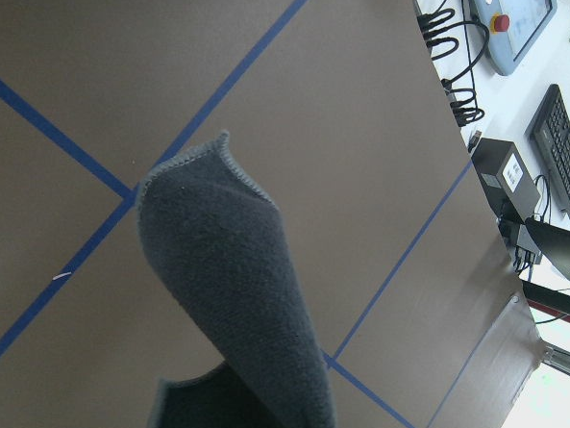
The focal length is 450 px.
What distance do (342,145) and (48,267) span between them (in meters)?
0.351

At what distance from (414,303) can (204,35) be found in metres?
0.551

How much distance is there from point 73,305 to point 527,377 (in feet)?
4.051

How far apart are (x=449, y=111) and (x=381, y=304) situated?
313mm

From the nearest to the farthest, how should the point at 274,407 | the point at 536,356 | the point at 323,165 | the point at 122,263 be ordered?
the point at 274,407 < the point at 122,263 < the point at 323,165 < the point at 536,356

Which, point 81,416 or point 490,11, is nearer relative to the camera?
point 81,416

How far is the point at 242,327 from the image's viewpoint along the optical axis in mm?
170

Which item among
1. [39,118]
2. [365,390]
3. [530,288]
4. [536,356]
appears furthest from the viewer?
[536,356]

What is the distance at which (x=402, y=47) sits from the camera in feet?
1.897

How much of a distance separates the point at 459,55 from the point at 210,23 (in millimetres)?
542

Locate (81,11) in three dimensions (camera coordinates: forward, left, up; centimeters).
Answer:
(35.1, 15.8, 15.8)

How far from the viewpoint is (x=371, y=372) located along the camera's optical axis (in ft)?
2.393

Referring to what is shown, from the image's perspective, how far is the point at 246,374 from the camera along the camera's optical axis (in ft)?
0.556

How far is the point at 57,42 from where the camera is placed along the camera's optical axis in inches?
13.63

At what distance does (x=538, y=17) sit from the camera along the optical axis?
0.900 metres

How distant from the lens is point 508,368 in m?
1.108

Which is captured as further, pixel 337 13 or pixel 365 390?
pixel 365 390

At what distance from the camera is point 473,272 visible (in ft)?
2.810

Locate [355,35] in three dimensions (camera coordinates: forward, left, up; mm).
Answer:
(525, -82, 209)

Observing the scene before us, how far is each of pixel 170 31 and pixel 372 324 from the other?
508 mm

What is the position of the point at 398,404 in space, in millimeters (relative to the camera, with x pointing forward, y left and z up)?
(810, -208, -349)

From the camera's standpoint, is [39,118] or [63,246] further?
[63,246]

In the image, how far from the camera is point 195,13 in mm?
406
